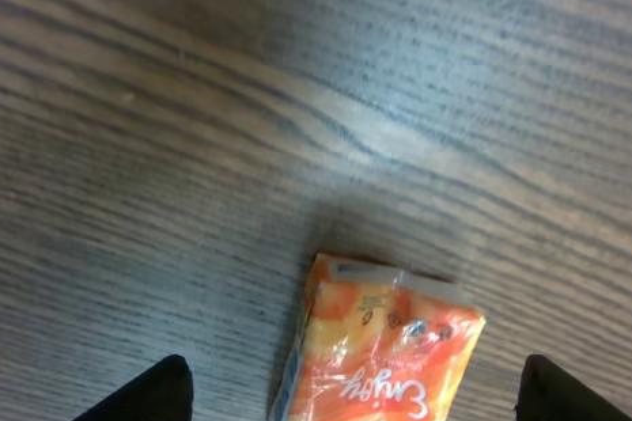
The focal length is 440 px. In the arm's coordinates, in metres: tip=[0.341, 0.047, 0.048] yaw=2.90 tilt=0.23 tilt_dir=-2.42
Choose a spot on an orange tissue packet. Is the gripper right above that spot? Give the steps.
Orange tissue packet: at (389, 330)
Spot straight below the gripper: (330, 311)
Offset right in the picture: about 0.017 m
Offset up in the picture: about -0.007 m
Picture right, in the arm's axes = (cos(yaw), sin(yaw)) = (cos(2.90), sin(2.90)) = (-0.971, 0.239)
Picture up, in the arm's axes = (-sin(yaw), cos(yaw)) = (-0.239, -0.971)
Move = offset right * picture right + offset up * picture up = 0.017 * (-0.971, 0.239) + (-0.007) * (-0.239, -0.971) = (-0.015, 0.011) m
New position = tip + move = (0.341, 0.047) + (-0.015, 0.011) = (0.326, 0.058) m
Length of the move = sqrt((-0.015)^2 + 0.011^2) = 0.019 m
Lined up (within 0.02 m)? 0.019 < 0.02, so yes
